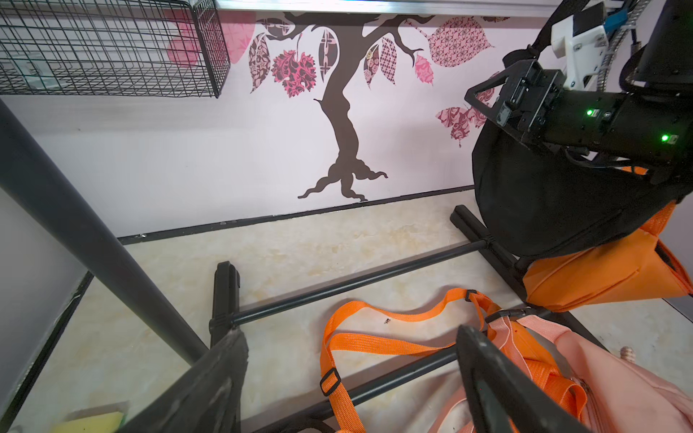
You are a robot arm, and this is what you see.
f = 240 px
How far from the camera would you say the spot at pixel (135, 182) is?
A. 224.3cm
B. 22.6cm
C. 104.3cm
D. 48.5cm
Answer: D.
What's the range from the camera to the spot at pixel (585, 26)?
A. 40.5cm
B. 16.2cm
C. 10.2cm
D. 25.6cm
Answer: D.
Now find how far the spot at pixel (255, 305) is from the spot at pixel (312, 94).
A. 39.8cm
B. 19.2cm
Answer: A.
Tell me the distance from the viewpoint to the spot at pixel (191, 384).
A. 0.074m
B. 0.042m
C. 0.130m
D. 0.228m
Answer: A.
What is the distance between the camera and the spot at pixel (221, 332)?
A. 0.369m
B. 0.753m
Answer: A.
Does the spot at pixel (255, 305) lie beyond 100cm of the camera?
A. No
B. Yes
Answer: A.
